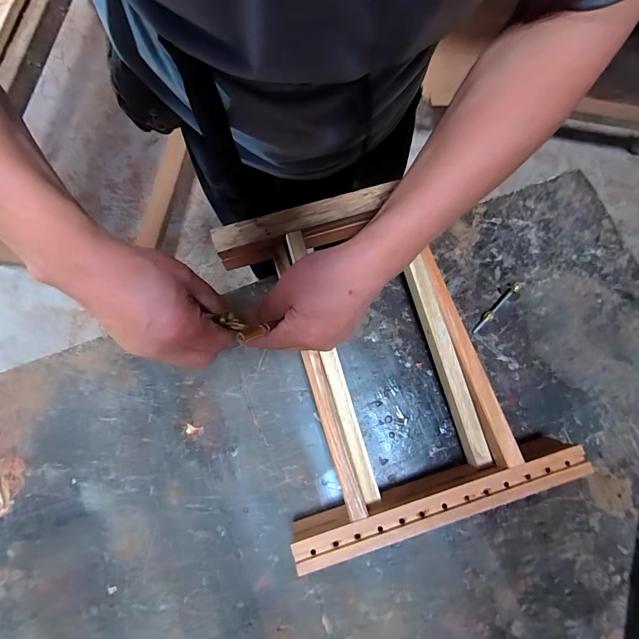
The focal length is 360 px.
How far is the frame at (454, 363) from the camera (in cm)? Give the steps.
Endpoints: (334, 197), (443, 526)
Actual span ≈ 41.9 cm
Apparent span = √((443 - 334)² + (526 - 197)²) = 347 px
Depth = focal length · actual span / apparent span = 360 · 41.9 / 347 = 43.5 cm
